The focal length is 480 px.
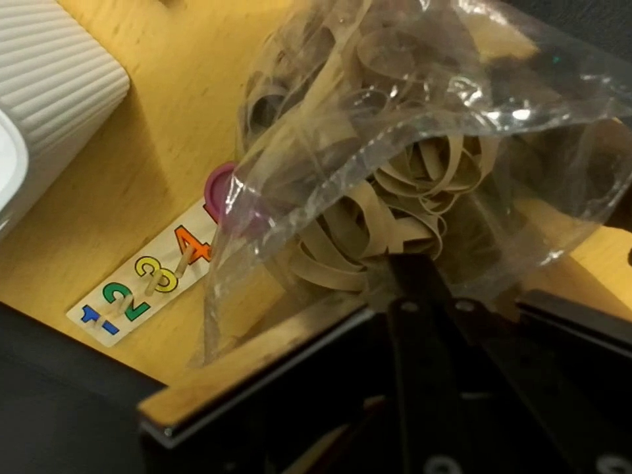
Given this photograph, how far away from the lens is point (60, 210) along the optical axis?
1.385ft

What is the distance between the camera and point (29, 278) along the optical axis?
1.493 ft

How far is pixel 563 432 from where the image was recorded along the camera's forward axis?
0.075 m

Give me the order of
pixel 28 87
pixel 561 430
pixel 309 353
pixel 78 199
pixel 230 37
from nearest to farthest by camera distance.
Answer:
1. pixel 561 430
2. pixel 309 353
3. pixel 28 87
4. pixel 230 37
5. pixel 78 199

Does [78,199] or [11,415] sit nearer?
[78,199]

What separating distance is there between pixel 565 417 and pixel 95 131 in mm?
375

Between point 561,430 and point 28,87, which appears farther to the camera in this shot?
point 28,87

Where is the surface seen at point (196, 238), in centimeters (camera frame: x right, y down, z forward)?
(-10.2, 0.1, 41.8)

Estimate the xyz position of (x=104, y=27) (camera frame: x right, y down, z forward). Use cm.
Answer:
(-15.1, -14.9, 35.0)

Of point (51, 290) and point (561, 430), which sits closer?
point (561, 430)

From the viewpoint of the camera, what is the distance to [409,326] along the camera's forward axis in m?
0.110

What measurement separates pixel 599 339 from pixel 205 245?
0.350 m

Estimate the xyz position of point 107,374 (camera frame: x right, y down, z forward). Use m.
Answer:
(-0.211, 0.139, 0.496)

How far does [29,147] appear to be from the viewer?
229 mm

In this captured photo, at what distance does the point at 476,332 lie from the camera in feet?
0.373

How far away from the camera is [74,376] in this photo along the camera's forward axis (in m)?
0.494

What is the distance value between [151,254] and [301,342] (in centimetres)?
34.7

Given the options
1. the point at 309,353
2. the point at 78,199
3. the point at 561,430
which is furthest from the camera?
the point at 78,199

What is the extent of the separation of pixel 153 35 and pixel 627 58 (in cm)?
107.0

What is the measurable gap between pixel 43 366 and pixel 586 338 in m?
0.513

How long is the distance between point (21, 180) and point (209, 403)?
0.193m

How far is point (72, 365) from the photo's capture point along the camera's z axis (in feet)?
1.609

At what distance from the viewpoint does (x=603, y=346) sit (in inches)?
4.24
